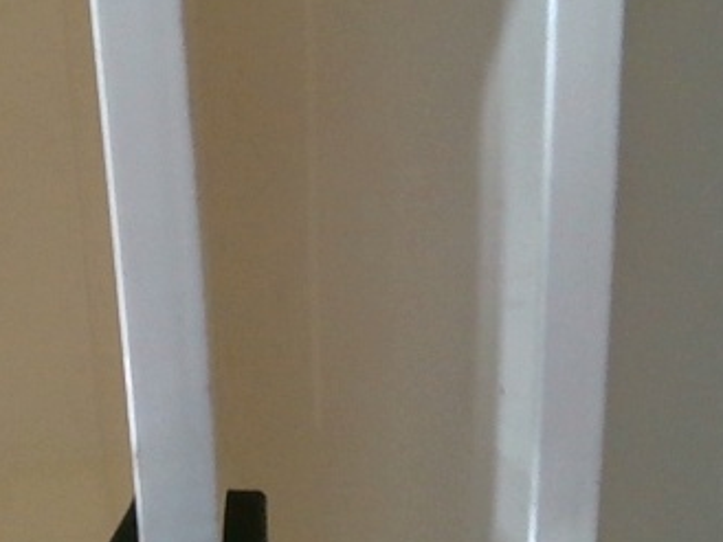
Question: Along the viewing direction, how far away is the drawer located at (157, 264)?
Options: 0.185 meters | 0.113 meters | 0.070 meters | 0.043 meters
Answer: 0.113 meters

Question: Along the viewing direction, how far away is the spot at pixel (436, 334)?
Options: 0.387 meters | 0.181 meters
Answer: 0.181 meters

Question: Along the viewing direction, how far away is the spot at pixel (260, 536)?
Options: 0.295 meters | 0.068 meters | 0.033 meters | 0.142 meters
Answer: 0.142 meters

Question: Along the viewing direction, how far away is the spot at pixel (398, 69)?
Options: 0.187 meters | 0.019 meters | 0.040 meters | 0.087 meters
Answer: 0.187 meters

Question: Along the viewing direction, how far away is the spot at pixel (680, 40)?
Options: 0.201 meters | 1.560 meters | 0.398 meters | 0.788 meters
Answer: 0.201 meters

